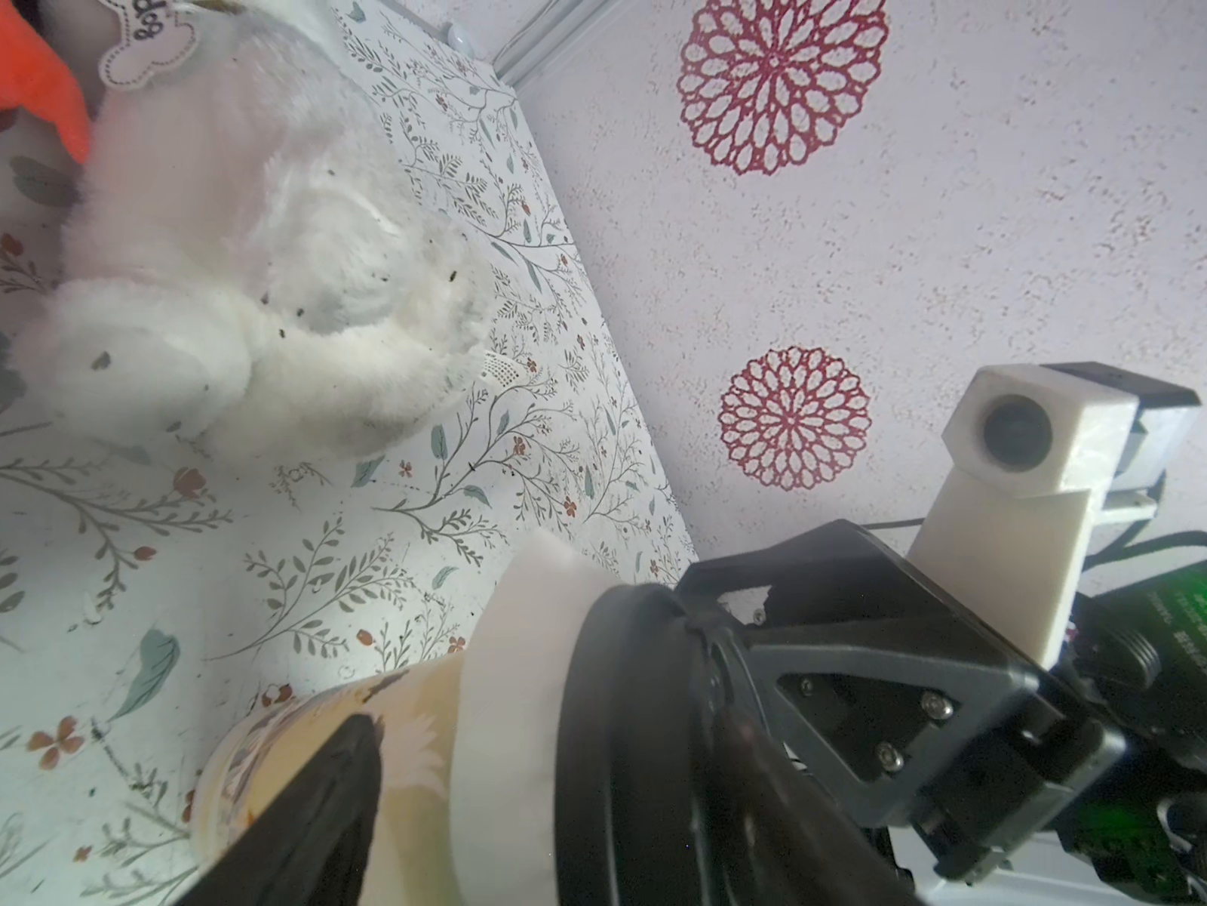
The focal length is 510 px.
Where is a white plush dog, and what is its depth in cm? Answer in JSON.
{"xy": [271, 303], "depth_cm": 13.9}
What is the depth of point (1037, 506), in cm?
14.5
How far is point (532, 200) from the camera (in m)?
0.51
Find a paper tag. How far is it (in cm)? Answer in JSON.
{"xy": [156, 45], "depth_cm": 16.4}
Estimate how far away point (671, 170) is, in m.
0.63
